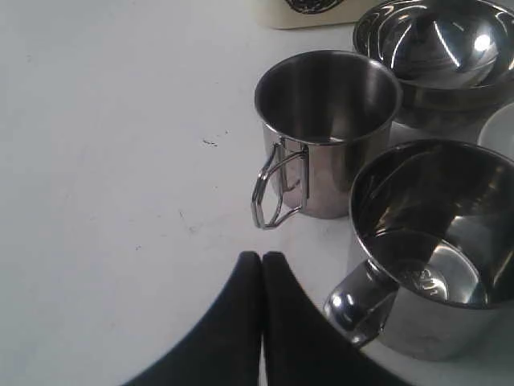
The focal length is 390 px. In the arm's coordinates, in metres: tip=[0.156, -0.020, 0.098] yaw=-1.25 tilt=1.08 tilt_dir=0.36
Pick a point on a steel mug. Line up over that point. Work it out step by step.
Steel mug: at (327, 104)
Going straight down, the gripper lands at: (272, 372)
Error right in the picture ≈ 0.043 m
Error up in the picture ≈ 0.168 m
Picture right, in the arm's axes = (cos(yaw), sin(yaw)) = (cos(-1.25), sin(-1.25)) = (0.315, -0.949)
Picture up, in the arm's axes = (-sin(yaw), cos(yaw)) = (0.949, 0.315)
Move = error right × picture right + error up × picture up = 0.043 × (0.315, -0.949) + 0.168 × (0.949, 0.315) = (0.173, 0.012) m
Goal = tip + move = (0.156, -0.020) + (0.173, 0.012) = (0.329, -0.008) m
Distance to move = √(0.173² + 0.012²) = 0.173 m
Already lined up (within 0.02 m)? 0.173 ≥ 0.02, so no
